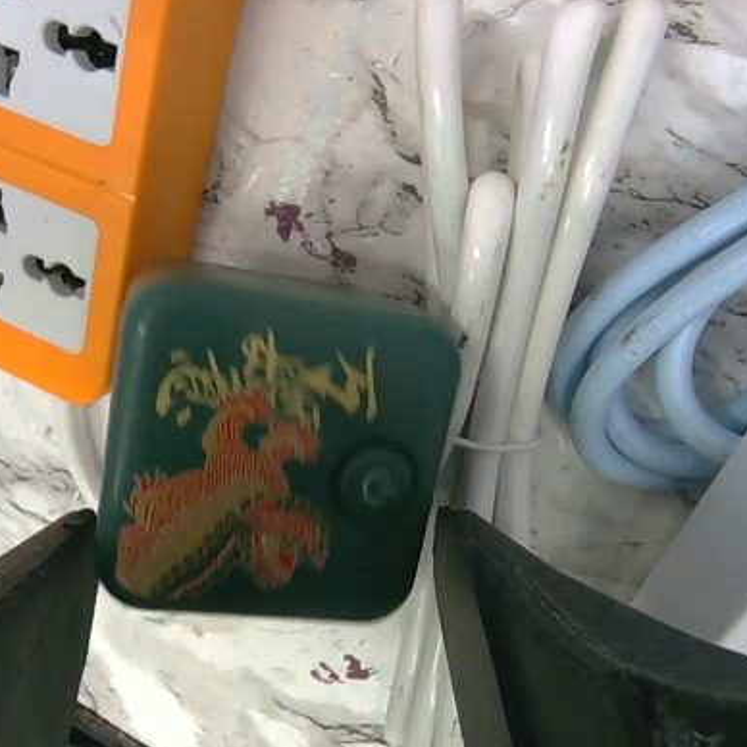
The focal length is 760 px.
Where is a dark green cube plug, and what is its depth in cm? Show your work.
Position in the image: (283, 405)
Endpoints: (110, 427), (436, 471)
Span in pixels = sqrt((436 - 110)^2 + (471 - 427)^2) = 329 px
Real span: about 5.6 cm
Distance from the camera = focal length * real span / span in pixels = 760 * 5.6 / 329 = 12.9 cm
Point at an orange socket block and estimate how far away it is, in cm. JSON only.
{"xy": [91, 66], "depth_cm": 15.0}
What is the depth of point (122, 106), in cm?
14.9
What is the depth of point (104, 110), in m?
0.150
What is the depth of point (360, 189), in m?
0.170
